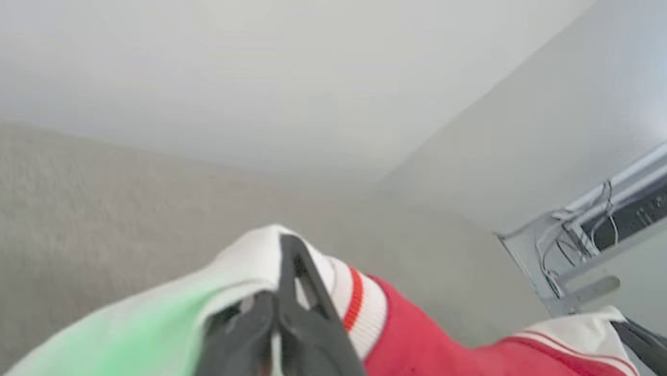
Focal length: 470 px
Question: How far into the scene is point x=462, y=285, counting from the camera?
Answer: That's 545 mm.

Question: Can you measure point x=116, y=172 to point x=72, y=253?
Answer: ~70 mm

Question: What's the z-distance of point x=393, y=249 from the camera?
Answer: Its depth is about 476 mm.

Question: Report the depth value at point x=72, y=253.
Answer: Estimated at 241 mm.

Question: point x=96, y=256 further than 110 mm from cam
Answer: Yes.

